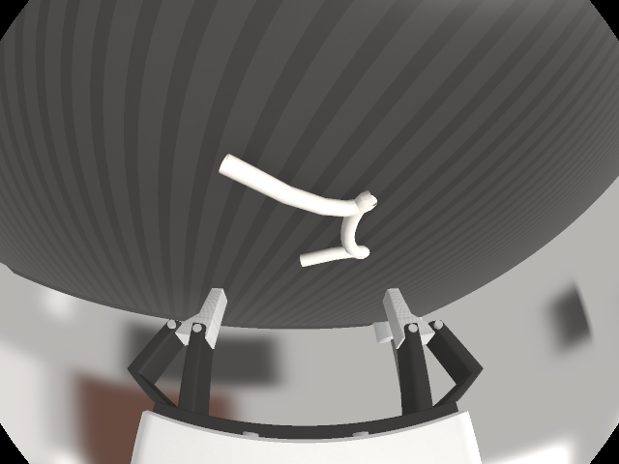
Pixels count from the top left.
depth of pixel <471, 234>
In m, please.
About 0.107 m from the camera.

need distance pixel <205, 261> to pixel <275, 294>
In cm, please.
The distance is about 5.5 cm.

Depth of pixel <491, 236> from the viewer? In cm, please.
About 11.4 cm.

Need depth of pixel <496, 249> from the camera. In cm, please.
Roughly 13.7 cm.

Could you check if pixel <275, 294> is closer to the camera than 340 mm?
Yes

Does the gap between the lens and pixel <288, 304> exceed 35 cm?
No

